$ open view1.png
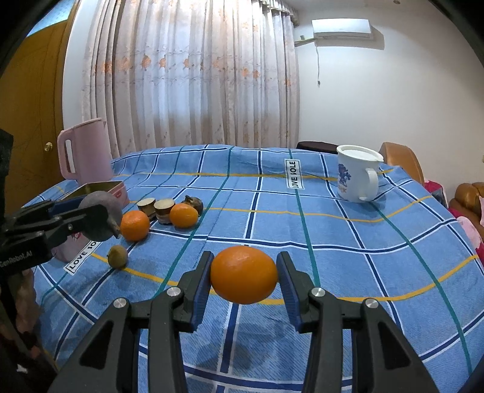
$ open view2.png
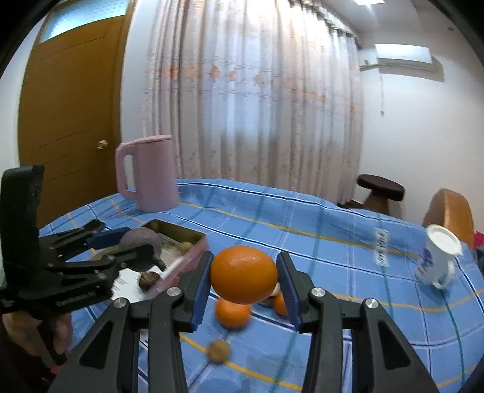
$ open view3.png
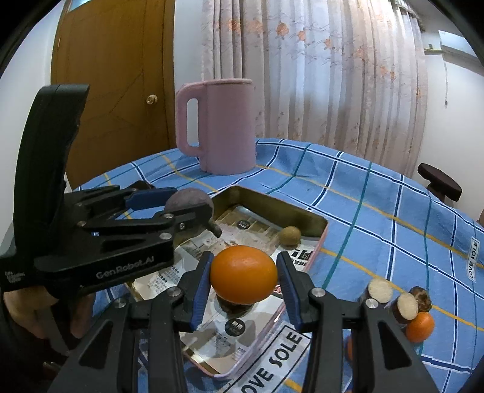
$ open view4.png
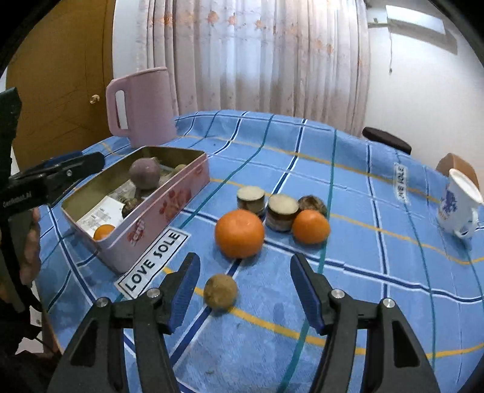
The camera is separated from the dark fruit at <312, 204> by 20.6 centimeters.
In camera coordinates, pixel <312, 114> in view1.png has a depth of 219.4 centimeters.
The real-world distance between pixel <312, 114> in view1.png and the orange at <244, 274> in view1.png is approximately 265.5 centimeters.
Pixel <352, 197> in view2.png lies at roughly 227.8 centimeters from the camera.
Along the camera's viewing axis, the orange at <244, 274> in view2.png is 9.3 centimeters out.
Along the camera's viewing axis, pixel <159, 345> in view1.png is 4.4 centimeters out.
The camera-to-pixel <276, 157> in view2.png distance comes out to 145.1 centimeters.
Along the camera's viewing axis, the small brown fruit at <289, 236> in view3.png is 21.8 centimeters out.
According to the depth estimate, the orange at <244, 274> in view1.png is 9.3 centimeters from the camera.
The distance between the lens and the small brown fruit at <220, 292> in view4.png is 12.4 centimeters.
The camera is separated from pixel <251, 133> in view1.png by 178.3 centimeters.
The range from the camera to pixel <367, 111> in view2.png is 181.3 centimeters.
